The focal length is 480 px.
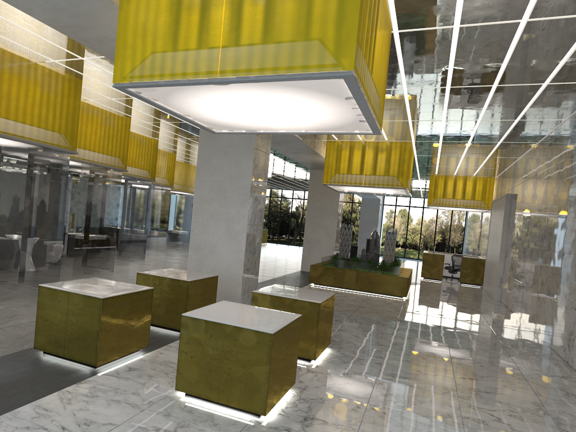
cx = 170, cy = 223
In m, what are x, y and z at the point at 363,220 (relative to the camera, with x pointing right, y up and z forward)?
(17.97, 0.29, 44.98)

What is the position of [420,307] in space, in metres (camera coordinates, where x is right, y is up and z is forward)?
(8.54, -2.91, 16.47)

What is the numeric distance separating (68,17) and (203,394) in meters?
5.89

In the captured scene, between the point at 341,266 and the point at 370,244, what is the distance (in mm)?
3375

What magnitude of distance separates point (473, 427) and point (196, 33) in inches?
250

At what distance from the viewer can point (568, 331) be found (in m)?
10.7

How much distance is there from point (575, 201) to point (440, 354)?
498 cm

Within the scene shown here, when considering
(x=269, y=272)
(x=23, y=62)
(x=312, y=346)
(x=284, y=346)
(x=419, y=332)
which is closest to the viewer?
(x=284, y=346)

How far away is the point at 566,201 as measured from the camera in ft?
39.2

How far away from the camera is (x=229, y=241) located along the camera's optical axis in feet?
41.7

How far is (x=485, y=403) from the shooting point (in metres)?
7.50

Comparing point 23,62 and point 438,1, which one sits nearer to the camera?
point 438,1

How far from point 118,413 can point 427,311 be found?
13.6 meters

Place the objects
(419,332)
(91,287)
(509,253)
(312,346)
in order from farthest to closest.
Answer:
(509,253), (419,332), (312,346), (91,287)

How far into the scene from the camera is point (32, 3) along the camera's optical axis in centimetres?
697

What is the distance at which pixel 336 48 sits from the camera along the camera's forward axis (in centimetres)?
509

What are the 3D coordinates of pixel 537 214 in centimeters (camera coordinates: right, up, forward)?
(1144, 29, 1499)

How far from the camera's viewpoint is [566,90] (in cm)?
1035

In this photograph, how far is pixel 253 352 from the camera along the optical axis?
6.07 meters

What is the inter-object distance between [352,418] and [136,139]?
1697 centimetres

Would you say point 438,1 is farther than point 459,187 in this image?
No

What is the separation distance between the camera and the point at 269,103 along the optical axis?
6669 mm
